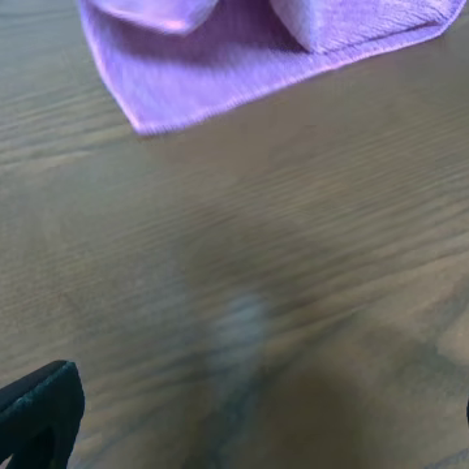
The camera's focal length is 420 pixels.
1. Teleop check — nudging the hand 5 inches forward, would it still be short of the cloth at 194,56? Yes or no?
yes
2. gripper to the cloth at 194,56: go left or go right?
Left!
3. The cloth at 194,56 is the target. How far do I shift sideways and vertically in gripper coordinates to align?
2.4 inches left, then 2.0 inches up
